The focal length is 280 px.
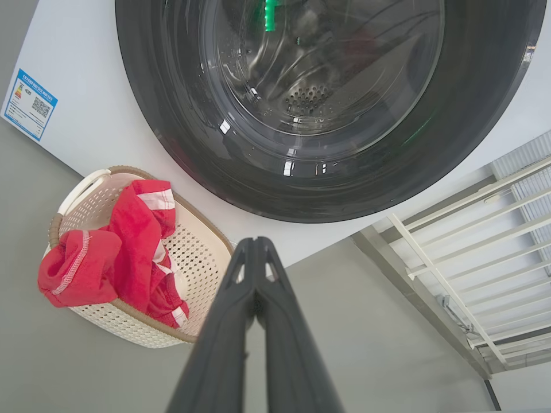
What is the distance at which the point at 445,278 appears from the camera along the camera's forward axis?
1.76 metres

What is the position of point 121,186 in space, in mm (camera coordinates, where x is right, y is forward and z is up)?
(-267, 468, 35)

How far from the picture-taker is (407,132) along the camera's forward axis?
40.6cm

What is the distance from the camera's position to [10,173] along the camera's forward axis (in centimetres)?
44.5

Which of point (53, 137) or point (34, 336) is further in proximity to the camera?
point (53, 137)

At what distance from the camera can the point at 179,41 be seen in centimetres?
35.9

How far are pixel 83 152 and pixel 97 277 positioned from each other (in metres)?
0.30

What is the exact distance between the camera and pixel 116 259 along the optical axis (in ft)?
1.35

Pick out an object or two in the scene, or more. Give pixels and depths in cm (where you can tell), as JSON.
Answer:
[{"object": "door", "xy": [323, 103], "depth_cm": 42.9}, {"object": "white slatted rack", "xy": [518, 241]}]

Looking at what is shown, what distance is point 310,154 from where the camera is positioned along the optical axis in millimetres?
473

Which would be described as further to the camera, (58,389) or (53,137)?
(53,137)

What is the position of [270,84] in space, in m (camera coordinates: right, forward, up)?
(-0.006, 0.424, 0.183)

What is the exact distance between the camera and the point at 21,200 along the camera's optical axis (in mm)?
437

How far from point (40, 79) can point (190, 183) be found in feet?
0.94

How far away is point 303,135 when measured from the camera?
460 mm

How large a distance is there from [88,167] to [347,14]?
0.50 meters

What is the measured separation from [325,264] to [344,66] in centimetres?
95.4
